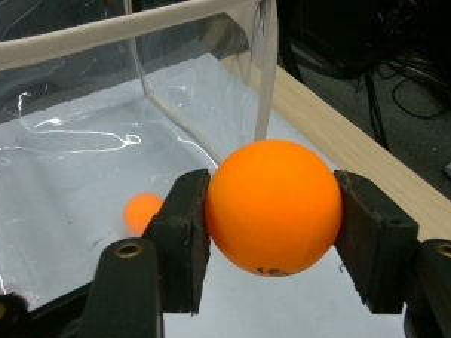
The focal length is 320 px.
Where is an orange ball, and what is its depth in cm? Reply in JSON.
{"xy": [143, 206], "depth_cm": 28.6}
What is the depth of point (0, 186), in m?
0.326
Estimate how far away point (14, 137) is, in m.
0.359
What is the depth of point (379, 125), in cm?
138.6
